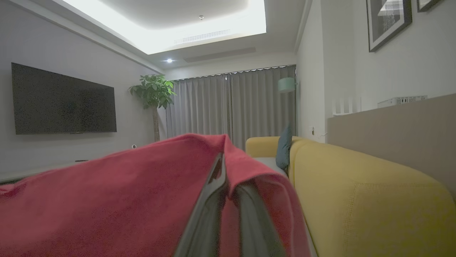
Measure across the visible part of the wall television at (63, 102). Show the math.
True size ≈ 72.0 cm
Edge pixels: (63, 75), (64, 133)
Size in pixels = √((64 - 63)² + (133 - 75)²) = 58 px
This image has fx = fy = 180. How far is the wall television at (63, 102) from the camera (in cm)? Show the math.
Distance = focal length · true size / size in pixels = 180 · 72.0 / 58 = 223.4 cm
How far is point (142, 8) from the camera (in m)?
2.384
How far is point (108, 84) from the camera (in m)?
2.801
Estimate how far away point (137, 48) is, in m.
3.123
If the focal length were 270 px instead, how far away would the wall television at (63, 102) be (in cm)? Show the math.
Distance = focal length · true size / size in pixels = 270 · 72.0 / 58 = 335.2 cm
